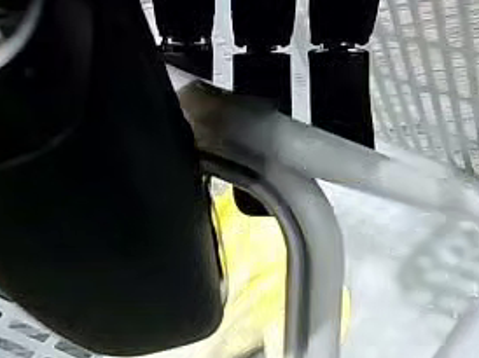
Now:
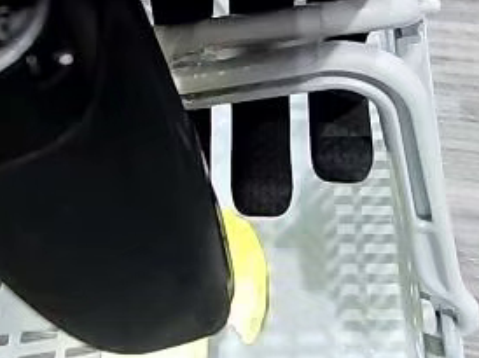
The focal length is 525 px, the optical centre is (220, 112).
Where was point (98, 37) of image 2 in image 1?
on the gripper
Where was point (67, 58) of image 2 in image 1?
on the gripper
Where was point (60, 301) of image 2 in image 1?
on the gripper
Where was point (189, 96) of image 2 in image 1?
on the gripper
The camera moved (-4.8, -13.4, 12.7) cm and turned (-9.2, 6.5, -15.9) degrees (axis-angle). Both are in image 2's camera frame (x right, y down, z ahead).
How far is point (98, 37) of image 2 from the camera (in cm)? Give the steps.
Match in image 1: it moves with the camera, so can't triangulate
Estimated depth ≈ 6.1 cm
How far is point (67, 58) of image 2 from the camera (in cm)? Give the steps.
Match in image 1: it moves with the camera, so can't triangulate
Estimated depth ≈ 5.8 cm
